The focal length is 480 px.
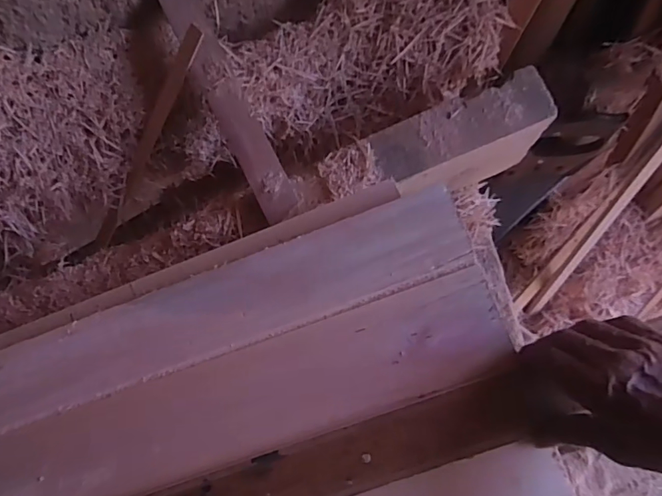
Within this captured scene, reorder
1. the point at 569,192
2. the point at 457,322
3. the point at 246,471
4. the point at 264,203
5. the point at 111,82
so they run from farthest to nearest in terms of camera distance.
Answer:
1. the point at 569,192
2. the point at 111,82
3. the point at 264,203
4. the point at 457,322
5. the point at 246,471

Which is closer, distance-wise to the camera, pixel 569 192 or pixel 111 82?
pixel 111 82

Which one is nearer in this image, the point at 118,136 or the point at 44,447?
the point at 44,447

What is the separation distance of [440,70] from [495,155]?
0.436ft

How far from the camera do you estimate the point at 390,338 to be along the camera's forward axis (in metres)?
0.428

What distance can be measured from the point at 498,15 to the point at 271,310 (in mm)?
471

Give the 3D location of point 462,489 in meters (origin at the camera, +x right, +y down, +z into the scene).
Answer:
(0.111, 0.209, 0.412)

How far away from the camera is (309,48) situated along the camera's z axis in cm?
61.9

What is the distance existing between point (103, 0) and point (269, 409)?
470 mm

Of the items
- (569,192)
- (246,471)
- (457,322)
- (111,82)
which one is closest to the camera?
(246,471)

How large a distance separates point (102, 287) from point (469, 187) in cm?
46.1

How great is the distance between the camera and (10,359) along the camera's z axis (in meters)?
0.413

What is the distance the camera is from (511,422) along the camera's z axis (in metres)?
0.397

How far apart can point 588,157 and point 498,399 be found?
1.878 ft

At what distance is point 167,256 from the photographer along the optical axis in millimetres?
499

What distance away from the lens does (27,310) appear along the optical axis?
48.4cm

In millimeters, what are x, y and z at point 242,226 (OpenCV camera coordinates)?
(-96, -21, 506)

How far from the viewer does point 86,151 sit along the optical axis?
1.810 feet

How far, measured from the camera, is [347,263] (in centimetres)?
43.4

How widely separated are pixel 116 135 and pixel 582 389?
0.532m

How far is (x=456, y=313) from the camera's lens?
1.424ft

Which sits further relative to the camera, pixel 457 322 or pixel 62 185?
pixel 62 185

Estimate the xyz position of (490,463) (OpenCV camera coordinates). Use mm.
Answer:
(134, 185, 416)
